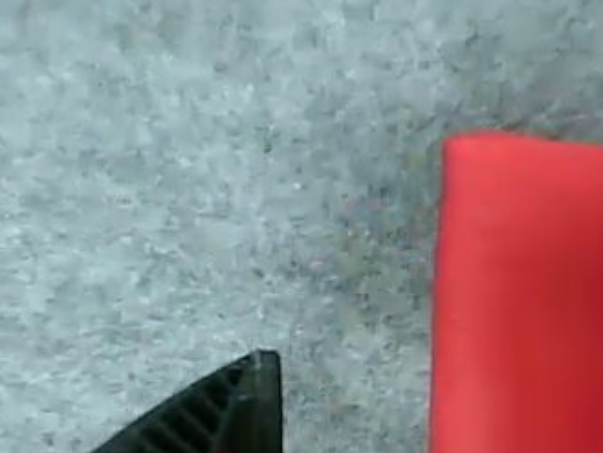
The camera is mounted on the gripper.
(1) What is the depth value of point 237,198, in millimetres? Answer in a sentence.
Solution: Point 237,198 appears at a camera distance of 126 mm.
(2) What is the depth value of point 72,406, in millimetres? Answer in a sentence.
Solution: Point 72,406 appears at a camera distance of 143 mm.
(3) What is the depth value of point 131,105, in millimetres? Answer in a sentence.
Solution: Point 131,105 appears at a camera distance of 120 mm.
